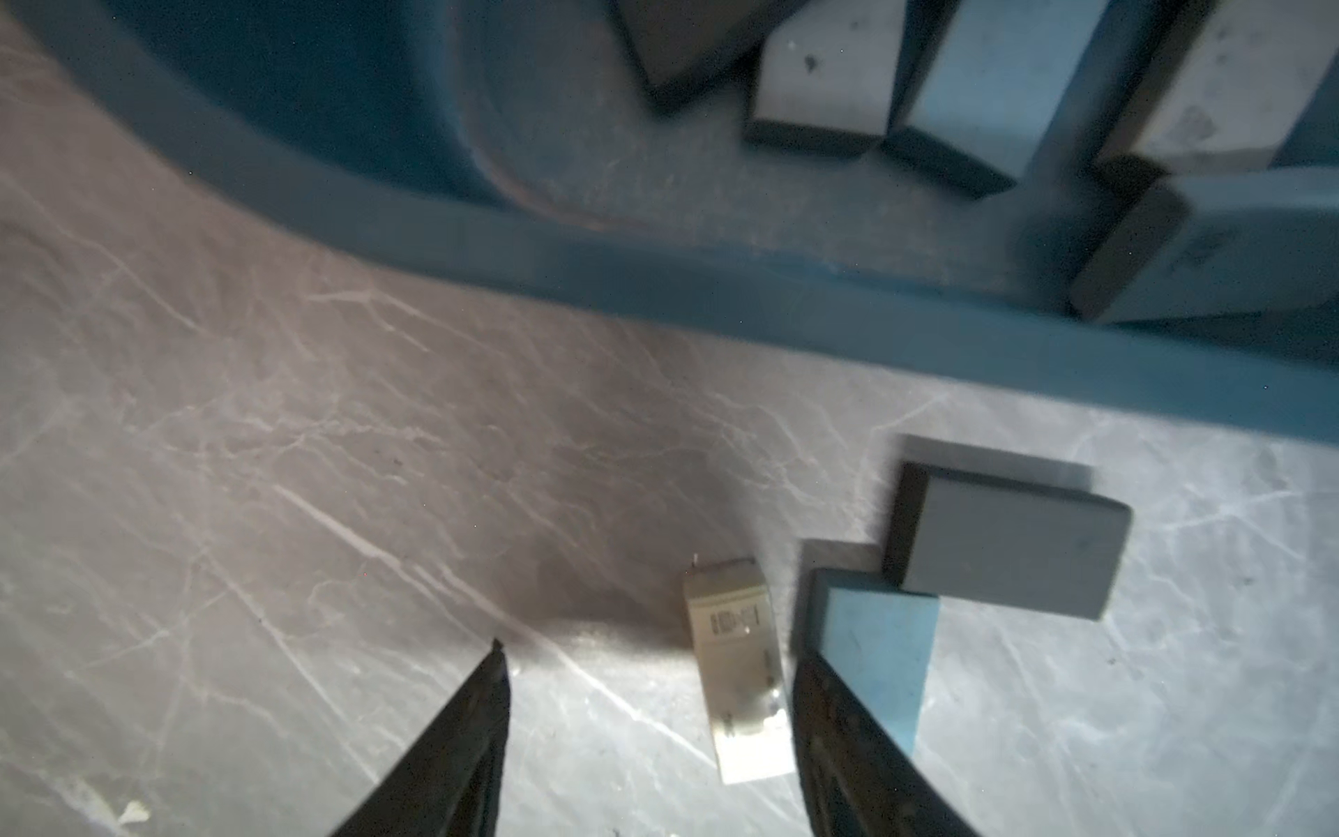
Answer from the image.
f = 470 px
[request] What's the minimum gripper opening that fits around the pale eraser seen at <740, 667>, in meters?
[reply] 0.018 m
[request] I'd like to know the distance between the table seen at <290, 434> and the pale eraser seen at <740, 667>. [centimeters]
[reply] 11.0 cm
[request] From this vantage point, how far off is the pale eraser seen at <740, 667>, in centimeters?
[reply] 10.0 cm
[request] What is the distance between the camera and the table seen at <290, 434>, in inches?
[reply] 4.1 in
